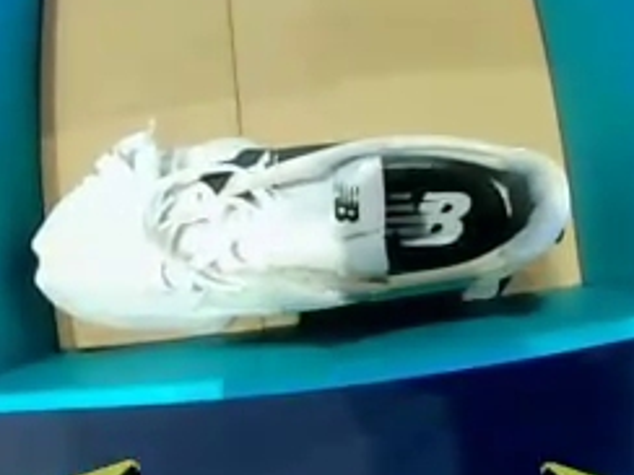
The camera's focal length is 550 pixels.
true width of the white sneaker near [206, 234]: 7.2 cm
